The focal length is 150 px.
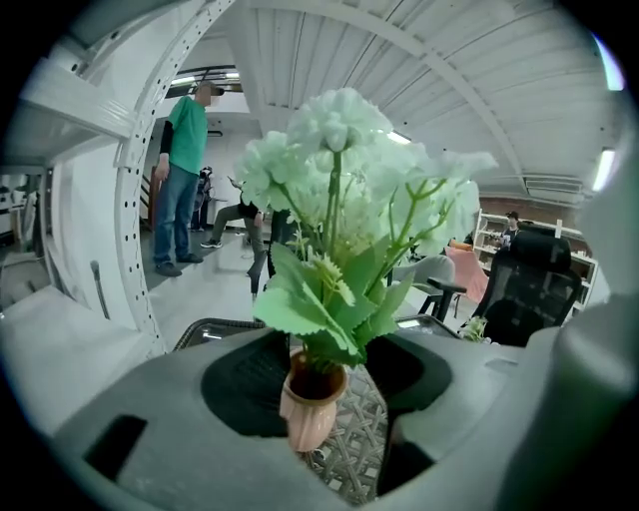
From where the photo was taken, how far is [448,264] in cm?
80.2

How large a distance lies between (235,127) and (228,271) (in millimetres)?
3369

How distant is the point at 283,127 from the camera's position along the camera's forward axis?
8.893 feet

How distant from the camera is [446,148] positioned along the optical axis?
7.396 ft

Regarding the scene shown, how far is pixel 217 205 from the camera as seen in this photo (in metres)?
3.00

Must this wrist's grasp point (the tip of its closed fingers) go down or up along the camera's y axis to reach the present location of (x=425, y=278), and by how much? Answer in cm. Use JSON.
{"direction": "down", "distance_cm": 12.2}

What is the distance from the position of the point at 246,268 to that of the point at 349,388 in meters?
2.21

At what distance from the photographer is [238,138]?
2840mm

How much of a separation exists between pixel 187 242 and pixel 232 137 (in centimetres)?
324.6

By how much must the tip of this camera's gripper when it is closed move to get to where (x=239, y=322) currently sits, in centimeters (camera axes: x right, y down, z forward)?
(-18.2, 9.0, 16.2)

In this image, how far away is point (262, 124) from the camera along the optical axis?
2442 millimetres

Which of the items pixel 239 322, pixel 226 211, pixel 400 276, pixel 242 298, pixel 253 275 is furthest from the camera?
pixel 226 211

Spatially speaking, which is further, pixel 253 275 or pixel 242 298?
pixel 242 298

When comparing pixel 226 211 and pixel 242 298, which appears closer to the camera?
pixel 242 298

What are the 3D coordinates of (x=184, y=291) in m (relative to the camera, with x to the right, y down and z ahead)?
(-1.235, 0.342, 1.037)

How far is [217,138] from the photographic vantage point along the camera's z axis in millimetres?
2629

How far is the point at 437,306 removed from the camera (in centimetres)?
61.9

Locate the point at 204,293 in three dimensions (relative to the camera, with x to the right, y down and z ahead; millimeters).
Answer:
(-1147, 389, 1205)

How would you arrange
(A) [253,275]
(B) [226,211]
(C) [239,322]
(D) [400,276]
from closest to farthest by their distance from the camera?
(C) [239,322], (A) [253,275], (D) [400,276], (B) [226,211]

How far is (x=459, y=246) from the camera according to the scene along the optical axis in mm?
1553

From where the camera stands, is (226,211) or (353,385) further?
(226,211)

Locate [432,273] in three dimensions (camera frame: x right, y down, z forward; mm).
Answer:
(735, 138, 882)

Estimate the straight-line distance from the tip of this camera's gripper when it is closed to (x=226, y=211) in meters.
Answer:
2.22

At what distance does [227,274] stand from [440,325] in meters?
2.07

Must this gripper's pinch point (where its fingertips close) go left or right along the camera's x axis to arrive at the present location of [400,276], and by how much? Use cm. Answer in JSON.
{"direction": "right", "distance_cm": 58.8}

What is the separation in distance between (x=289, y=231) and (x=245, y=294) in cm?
96.9

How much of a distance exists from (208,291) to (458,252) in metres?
2.88
